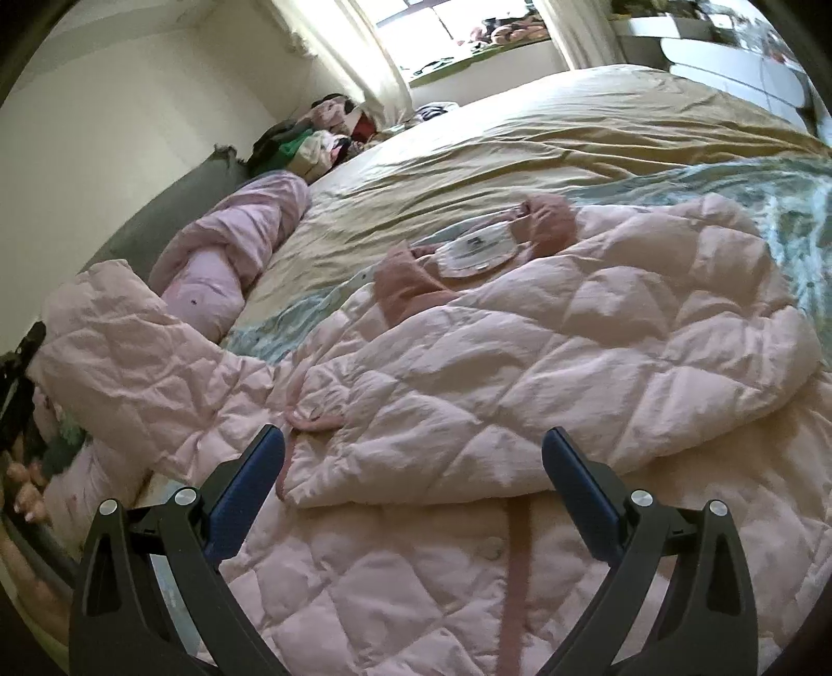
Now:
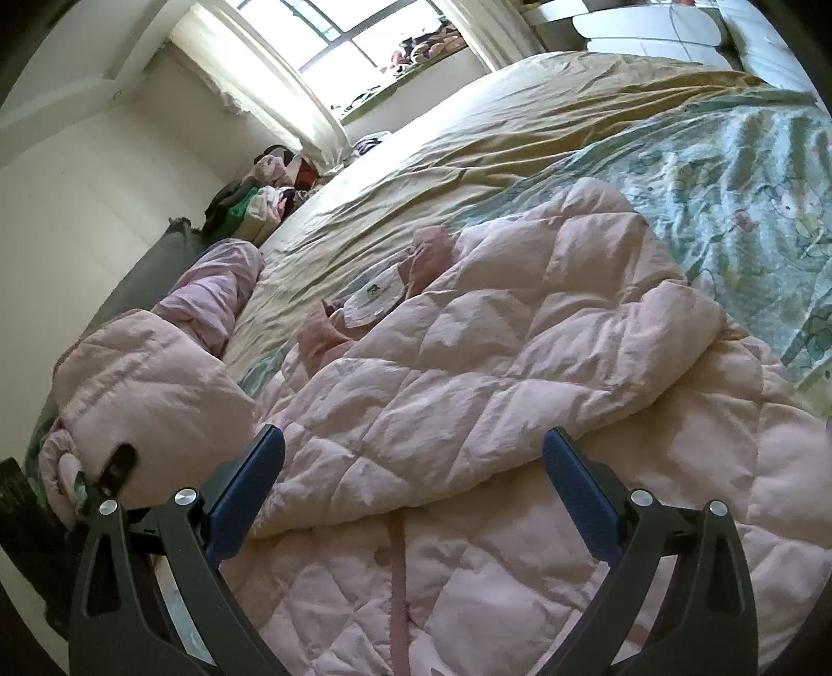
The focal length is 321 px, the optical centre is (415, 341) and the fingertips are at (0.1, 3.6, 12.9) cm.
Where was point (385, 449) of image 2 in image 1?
[535, 419]
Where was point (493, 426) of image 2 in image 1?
[662, 406]
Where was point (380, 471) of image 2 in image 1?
[524, 444]
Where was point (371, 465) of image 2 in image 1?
[511, 436]
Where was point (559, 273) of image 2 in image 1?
[705, 273]
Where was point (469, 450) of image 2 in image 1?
[640, 429]
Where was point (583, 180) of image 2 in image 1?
[714, 195]
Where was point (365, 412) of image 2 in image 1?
[498, 371]
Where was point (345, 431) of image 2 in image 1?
[463, 390]
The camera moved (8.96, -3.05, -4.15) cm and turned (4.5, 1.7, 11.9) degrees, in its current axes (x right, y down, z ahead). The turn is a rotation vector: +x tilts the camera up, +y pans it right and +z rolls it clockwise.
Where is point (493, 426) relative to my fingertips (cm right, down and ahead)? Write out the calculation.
In image 1: (662, 406)
Lens distortion: too large to triangulate
Depth by eye ≈ 17.4 cm
Right of the camera ≈ 4.4 cm
Down from the camera ≈ 4.8 cm
From the fingertips = (right, down, depth) - fingertips = (4.4, 4.8, 17.4) - (0.1, 3.6, 12.9) = (4.3, 1.2, 4.5) cm
If I closed now, would that point be between the fingertips? no
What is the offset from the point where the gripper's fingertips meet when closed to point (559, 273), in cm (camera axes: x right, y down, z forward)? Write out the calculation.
In image 1: (705, 273)
Lens distortion: too large to triangulate
Depth by eye ≈ 20.5 cm
Right of the camera ≈ 10.2 cm
Down from the camera ≈ -4.8 cm
From the fingertips = (right, down, depth) - fingertips = (10.2, -4.8, 20.5) - (0.1, 3.6, 12.9) = (10.1, -8.4, 7.6) cm
If I closed now, would that point be between the fingertips? no
